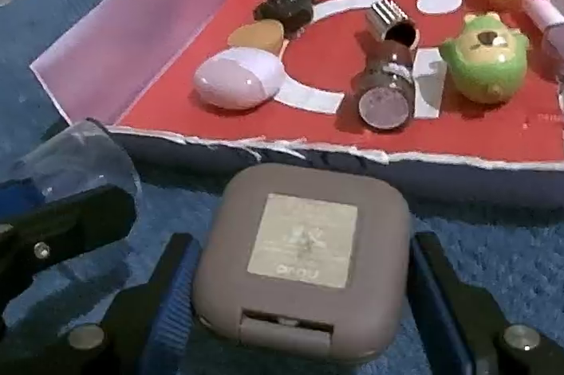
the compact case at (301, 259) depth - 10 cm
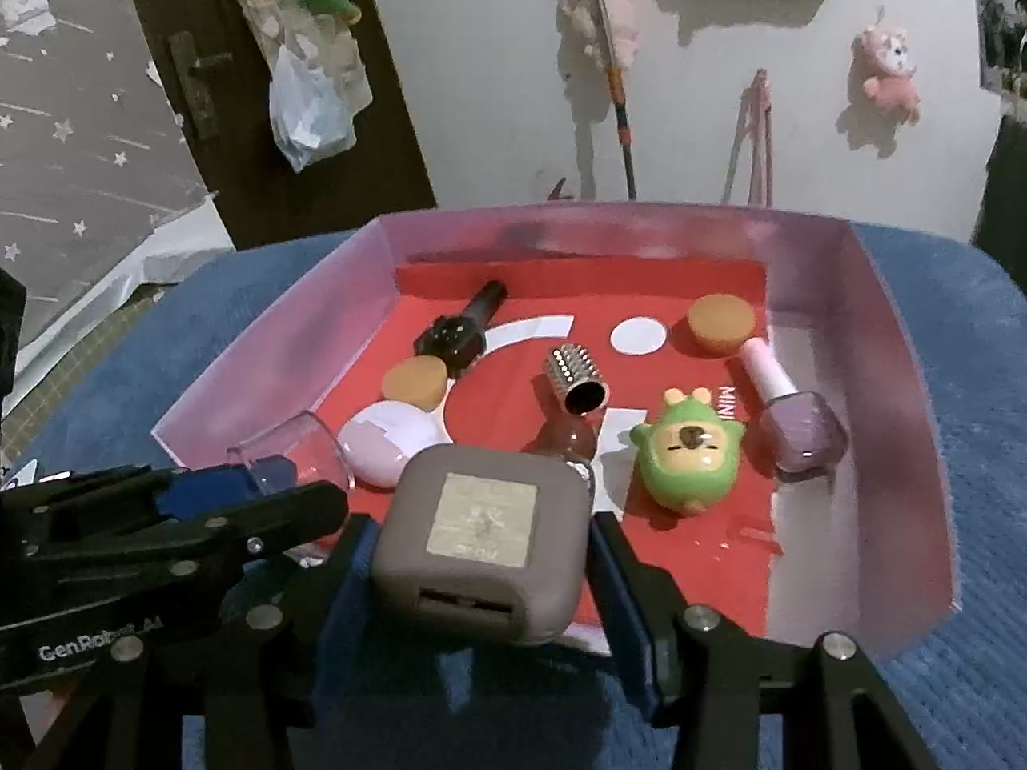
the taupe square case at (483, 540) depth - 10 cm
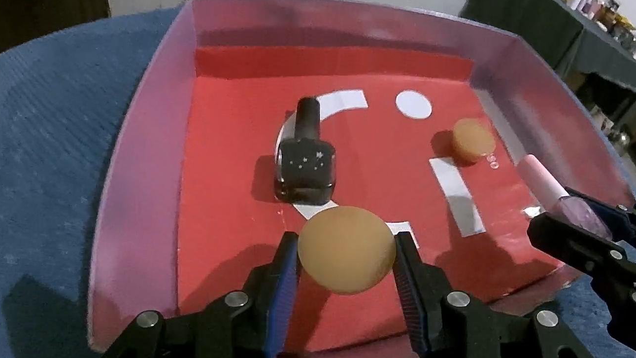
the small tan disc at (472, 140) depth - 22 cm
